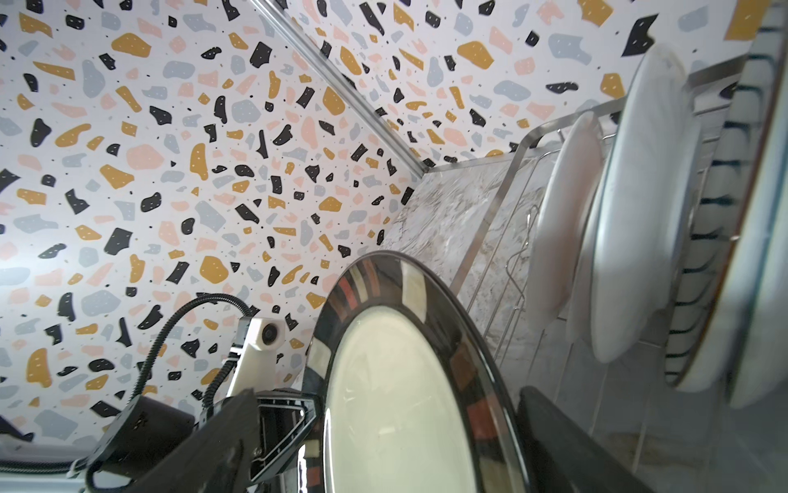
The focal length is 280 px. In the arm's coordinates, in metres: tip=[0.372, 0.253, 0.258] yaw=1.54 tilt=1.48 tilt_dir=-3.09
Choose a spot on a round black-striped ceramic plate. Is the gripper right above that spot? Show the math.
Round black-striped ceramic plate: at (384, 279)
Where the gripper would land: (462, 447)
Gap right in the picture ≈ -0.020 m
Gap up in the picture ≈ 0.088 m
Picture right, in the arm's axes = (cos(yaw), sin(yaw)) = (cos(1.54), sin(1.54)) = (0.031, 1.000)
Picture up, in the arm's axes = (-sin(yaw), cos(yaw)) = (-1.000, 0.031)
Move = gap right × picture right + gap up × picture up = -0.020 × (0.031, 1.000) + 0.088 × (-1.000, 0.031) = (-0.089, -0.017) m
New position = tip + move = (0.372, 0.253) + (-0.089, -0.017) = (0.283, 0.236) m
Length of the move = √((-0.089)² + (-0.017)²) = 0.091 m
Lined up (within 0.02 m)? 0.091 ≥ 0.02, so no
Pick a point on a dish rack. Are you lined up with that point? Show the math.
Dish rack: at (688, 444)
Where the gripper would land: (462, 447)
Gap right in the picture ≈ 0.070 m
Gap up in the picture ≈ 0.041 m
Picture right, in the arm's axes = (cos(yaw), sin(yaw)) = (cos(1.54), sin(1.54)) = (0.031, 1.000)
Picture up, in the arm's axes = (-sin(yaw), cos(yaw)) = (-1.000, 0.031)
Move = gap right × picture right + gap up × picture up = 0.070 × (0.031, 1.000) + 0.041 × (-1.000, 0.031) = (-0.039, 0.071) m
New position = tip + move = (0.372, 0.253) + (-0.039, 0.071) = (0.333, 0.324) m
Length of the move = √((-0.039)² + 0.071²) = 0.081 m
Lined up (within 0.02 m)? 0.081 ≥ 0.02, so no
